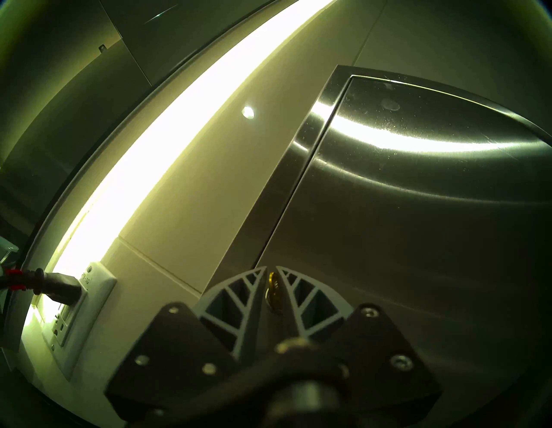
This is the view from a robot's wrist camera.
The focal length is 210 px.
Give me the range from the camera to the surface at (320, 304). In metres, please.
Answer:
0.090 metres.
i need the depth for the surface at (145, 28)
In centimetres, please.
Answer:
63.3 centimetres.
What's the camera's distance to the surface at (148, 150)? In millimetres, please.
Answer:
235 millimetres.
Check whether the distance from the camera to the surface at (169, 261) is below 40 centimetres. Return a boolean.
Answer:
True
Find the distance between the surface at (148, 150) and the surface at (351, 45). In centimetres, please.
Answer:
32.9 centimetres.
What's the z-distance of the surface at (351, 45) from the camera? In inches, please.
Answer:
11.3 inches.
